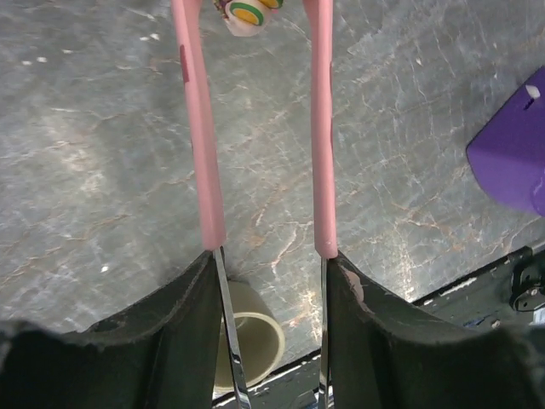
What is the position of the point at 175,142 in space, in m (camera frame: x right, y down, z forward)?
(-0.062, -0.039, 0.236)

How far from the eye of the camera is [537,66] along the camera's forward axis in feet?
1.015

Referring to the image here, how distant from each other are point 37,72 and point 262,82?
0.128 m

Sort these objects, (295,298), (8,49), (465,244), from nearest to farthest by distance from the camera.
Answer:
(8,49) → (295,298) → (465,244)

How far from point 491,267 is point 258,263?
0.266m

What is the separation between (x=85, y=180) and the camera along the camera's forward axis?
0.742 ft

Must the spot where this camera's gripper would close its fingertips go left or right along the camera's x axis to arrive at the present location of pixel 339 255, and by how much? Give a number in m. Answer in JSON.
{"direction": "right", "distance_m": 0.023}

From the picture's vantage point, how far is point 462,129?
307 mm

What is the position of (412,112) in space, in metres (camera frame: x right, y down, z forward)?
(0.109, -0.071, 0.285)

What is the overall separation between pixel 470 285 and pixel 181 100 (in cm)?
34.1

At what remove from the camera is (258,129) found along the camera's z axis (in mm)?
250

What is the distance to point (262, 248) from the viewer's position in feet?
0.933

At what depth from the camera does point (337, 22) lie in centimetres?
24.1

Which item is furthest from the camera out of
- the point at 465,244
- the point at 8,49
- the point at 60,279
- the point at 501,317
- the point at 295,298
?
the point at 501,317

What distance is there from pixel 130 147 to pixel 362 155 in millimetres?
167

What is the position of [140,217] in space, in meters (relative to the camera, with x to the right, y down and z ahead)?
(-0.087, 0.009, 0.245)

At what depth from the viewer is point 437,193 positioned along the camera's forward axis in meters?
0.324

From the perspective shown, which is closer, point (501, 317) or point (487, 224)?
point (487, 224)

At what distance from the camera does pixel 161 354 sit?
6.7cm

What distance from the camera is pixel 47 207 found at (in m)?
0.225

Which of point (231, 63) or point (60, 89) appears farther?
point (231, 63)

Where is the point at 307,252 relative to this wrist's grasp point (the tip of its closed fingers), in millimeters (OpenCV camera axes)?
(29, 20, 151)

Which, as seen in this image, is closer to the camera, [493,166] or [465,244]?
[493,166]

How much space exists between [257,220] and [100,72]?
13.9 centimetres

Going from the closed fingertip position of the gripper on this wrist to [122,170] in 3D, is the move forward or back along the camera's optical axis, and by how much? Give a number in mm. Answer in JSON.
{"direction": "forward", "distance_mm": 82}

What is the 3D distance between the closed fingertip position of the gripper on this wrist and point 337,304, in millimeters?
44

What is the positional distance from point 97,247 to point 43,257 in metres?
0.032
